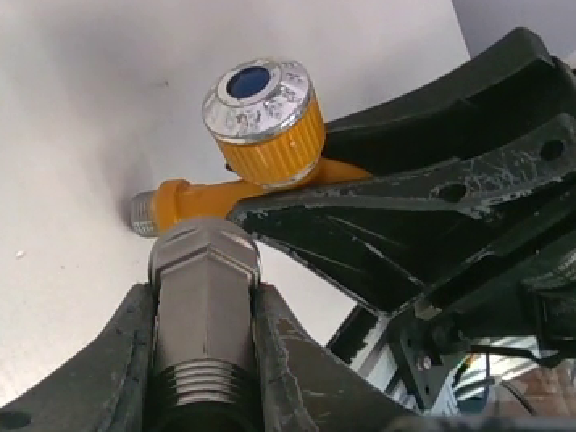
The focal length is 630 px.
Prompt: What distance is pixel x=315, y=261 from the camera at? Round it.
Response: 0.25 meters.

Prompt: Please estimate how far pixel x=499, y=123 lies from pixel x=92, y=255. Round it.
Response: 0.17 meters.

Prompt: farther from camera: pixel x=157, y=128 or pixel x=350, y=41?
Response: Pixel x=350, y=41.

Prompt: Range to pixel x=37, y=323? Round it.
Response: 0.23 meters.

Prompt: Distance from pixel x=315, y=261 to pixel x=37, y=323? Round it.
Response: 0.11 meters.

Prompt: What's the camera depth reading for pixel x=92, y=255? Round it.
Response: 0.25 meters.

